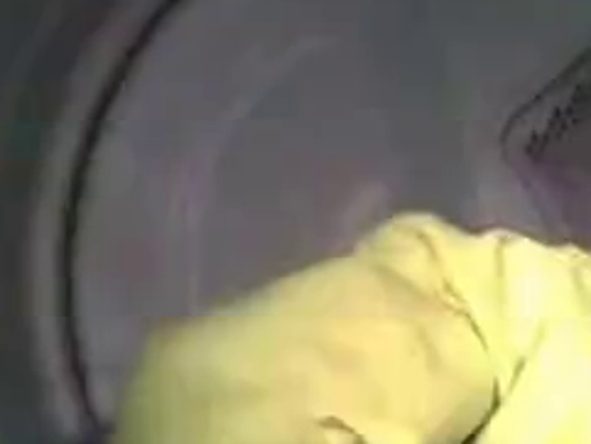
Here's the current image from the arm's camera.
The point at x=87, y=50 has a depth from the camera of 59.0 cm.
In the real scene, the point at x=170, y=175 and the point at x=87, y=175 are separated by 6.2 cm, point to point.
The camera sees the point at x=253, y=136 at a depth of 63.8 cm.
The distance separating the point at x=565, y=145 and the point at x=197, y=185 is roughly 28.4 cm.
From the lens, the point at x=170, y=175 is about 63.9 cm away.
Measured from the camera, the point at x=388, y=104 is 62.5 cm away.
